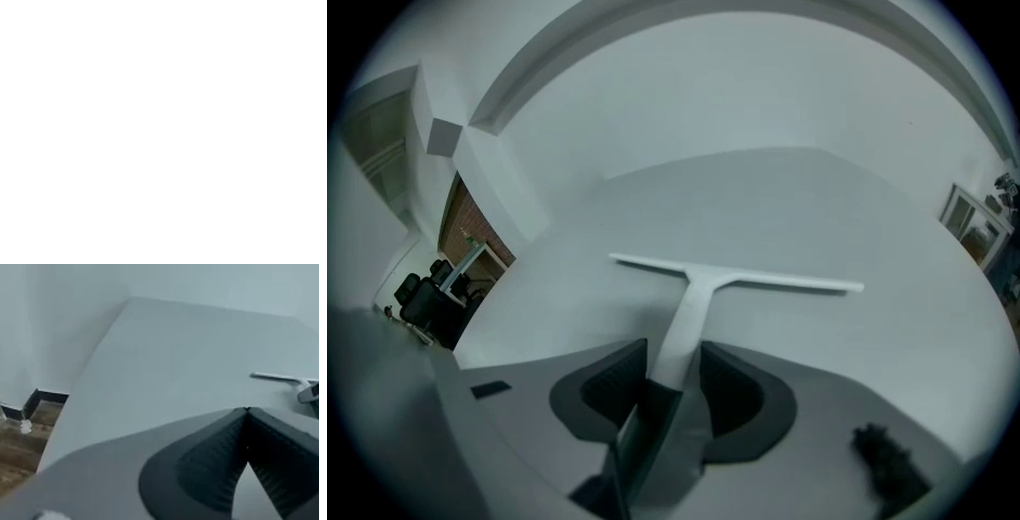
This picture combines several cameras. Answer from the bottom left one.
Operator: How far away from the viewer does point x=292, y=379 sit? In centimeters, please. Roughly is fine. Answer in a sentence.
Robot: Point x=292, y=379 has a depth from the camera of 42cm.
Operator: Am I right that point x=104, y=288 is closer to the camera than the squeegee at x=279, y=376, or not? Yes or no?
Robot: no
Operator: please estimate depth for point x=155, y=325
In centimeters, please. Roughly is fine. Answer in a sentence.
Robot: From the lens, point x=155, y=325 is about 65cm away.
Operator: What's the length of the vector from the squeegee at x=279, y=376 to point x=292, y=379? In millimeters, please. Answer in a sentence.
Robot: The vector from the squeegee at x=279, y=376 to point x=292, y=379 has a length of 38mm.
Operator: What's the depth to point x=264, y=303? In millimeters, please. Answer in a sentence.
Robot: From where the picture was taken, point x=264, y=303 is about 871mm away.
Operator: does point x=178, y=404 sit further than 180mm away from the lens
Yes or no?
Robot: yes
